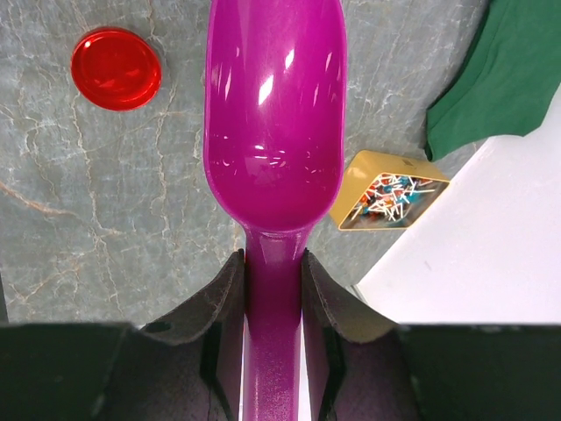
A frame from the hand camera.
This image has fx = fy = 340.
The point at (553, 277) is at a depth of 54.6 cm.
The distance from the camera to the point at (24, 256) minus the distance to the point at (295, 68) comes out to 24.3 cm.
The estimated distance from the point at (24, 256) to the point at (295, 68) is 39.0 cm.
Going straight from the point at (318, 68) to the point at (216, 164) covers 5.5 cm.
A straight line from the point at (553, 277) to the point at (402, 182) would be 28.7 cm long.
Of the point at (402, 182) and the point at (216, 164), the camera is farther from the point at (402, 182).
Between the point at (318, 68) and the point at (39, 143), the lens is nearest to the point at (318, 68).
